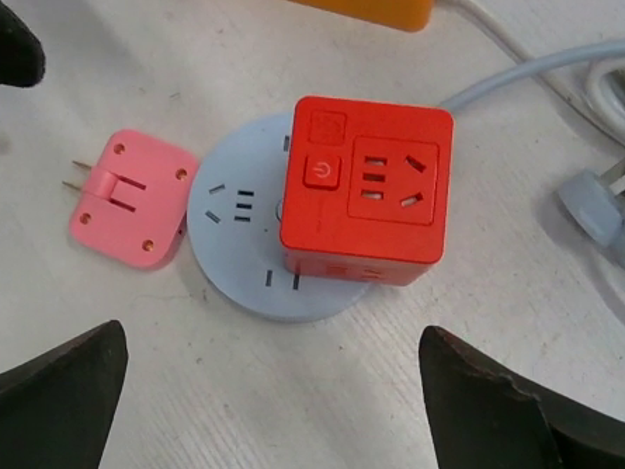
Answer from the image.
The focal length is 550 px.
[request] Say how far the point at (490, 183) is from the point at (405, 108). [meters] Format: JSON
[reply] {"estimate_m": 0.103}
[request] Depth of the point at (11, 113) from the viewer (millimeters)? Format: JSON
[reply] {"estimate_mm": 309}
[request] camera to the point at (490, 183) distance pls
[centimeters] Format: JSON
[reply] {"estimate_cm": 29.1}
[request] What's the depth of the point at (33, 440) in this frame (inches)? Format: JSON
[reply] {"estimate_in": 3.7}
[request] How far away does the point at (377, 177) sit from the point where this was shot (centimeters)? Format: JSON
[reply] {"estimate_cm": 20.5}
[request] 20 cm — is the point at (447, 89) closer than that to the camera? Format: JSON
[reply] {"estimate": false}
